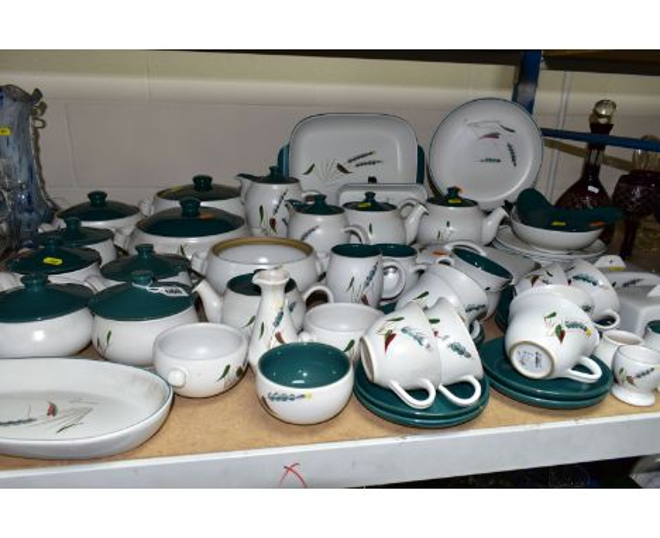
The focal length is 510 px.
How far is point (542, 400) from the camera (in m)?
0.638
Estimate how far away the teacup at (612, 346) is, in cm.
72.7
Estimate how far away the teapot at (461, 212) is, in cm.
102.9
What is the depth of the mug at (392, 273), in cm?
87.4
